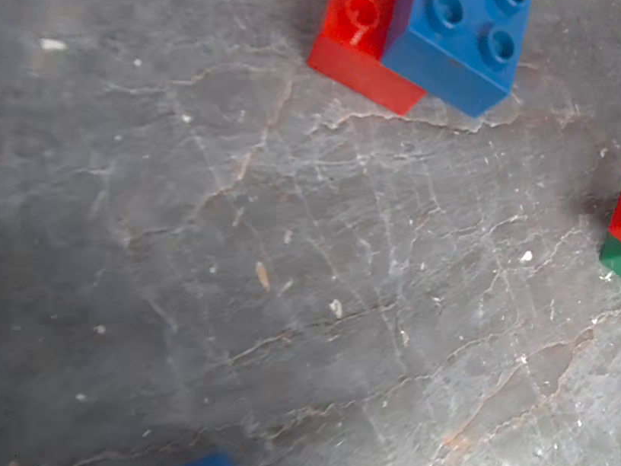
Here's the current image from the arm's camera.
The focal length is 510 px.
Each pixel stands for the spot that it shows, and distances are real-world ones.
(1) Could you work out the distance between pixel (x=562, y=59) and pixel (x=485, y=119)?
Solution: Approx. 1.8 in
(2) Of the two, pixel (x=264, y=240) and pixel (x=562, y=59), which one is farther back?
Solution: Pixel (x=562, y=59)
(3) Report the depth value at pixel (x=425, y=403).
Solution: Approx. 6.0 in
